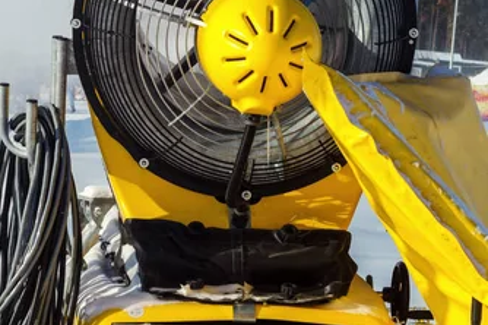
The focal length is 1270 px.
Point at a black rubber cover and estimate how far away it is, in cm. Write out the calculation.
Pixel: (243, 258)
Opposite edges: (126, 237), (357, 267)
Apparent size = sqrt((357 - 126)**2 + (267 - 237)**2) = 233 px
Real size ~ 63.2 cm
Distance from the camera = focal length * real size / apparent size = 1270 * 63.2 / 233 = 344.5 cm
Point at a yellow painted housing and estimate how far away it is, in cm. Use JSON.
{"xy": [193, 312], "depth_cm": 339.6}
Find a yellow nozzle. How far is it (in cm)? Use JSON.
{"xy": [257, 46], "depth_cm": 326.3}
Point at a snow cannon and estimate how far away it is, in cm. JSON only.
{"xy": [230, 154], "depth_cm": 368.6}
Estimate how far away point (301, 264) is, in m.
3.444
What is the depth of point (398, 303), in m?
3.729
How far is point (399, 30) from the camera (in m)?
3.637
